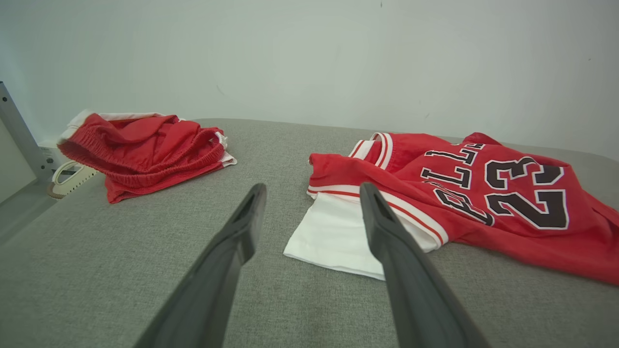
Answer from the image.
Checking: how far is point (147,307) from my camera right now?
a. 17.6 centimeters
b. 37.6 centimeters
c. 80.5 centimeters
a
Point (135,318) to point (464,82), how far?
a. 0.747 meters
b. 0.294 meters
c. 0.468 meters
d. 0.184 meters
a
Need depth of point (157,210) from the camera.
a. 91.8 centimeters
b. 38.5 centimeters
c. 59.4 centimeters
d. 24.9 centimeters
d
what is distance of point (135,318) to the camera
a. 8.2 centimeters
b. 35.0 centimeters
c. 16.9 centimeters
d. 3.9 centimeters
c
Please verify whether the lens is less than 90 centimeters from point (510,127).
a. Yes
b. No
a
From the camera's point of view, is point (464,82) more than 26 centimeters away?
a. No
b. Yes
b
